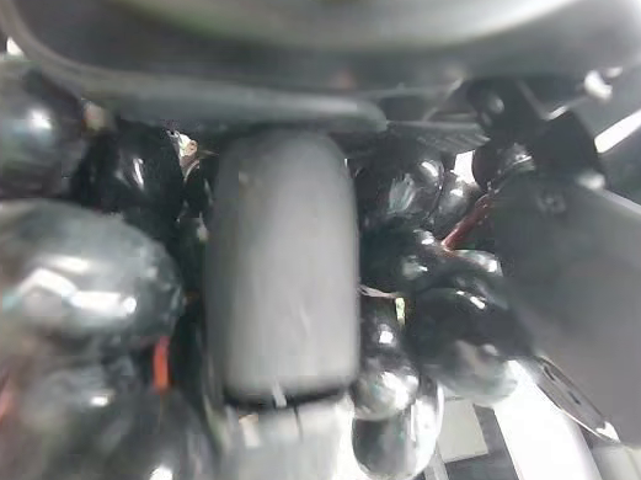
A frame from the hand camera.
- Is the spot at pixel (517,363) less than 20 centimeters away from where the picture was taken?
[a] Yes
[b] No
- a
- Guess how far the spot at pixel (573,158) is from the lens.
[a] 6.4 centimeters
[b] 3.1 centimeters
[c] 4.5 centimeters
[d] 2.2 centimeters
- a
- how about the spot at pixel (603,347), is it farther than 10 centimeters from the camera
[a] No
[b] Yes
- a
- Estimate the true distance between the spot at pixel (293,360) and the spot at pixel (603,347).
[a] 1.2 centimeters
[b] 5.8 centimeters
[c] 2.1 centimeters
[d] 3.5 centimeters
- b
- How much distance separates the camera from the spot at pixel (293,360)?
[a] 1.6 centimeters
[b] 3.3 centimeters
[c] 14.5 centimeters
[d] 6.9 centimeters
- d
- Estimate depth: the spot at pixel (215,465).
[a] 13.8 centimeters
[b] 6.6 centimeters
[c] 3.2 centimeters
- b
